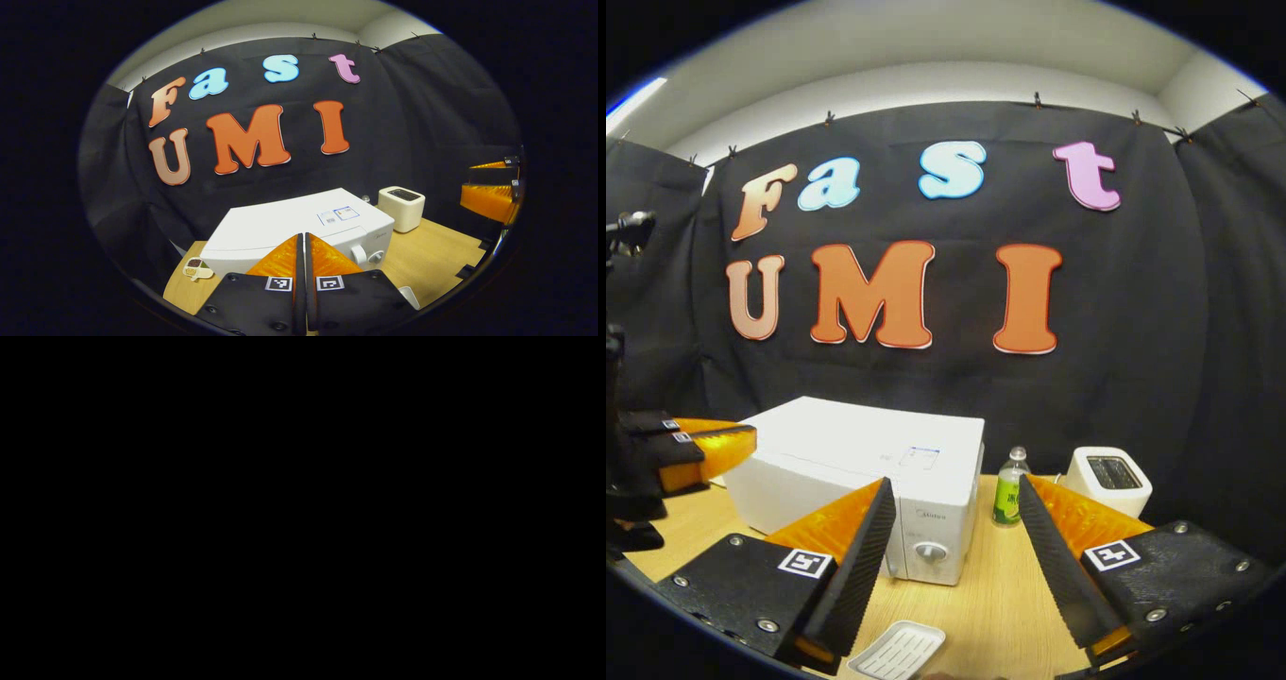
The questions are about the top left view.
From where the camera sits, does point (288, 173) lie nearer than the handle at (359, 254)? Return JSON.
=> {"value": false}
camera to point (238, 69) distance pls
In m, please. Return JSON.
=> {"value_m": 0.543}
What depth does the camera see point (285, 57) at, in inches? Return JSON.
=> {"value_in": 22.5}
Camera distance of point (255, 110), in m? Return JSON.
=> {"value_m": 0.595}
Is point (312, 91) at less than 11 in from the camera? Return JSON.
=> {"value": false}
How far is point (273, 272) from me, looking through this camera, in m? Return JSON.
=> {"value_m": 0.080}
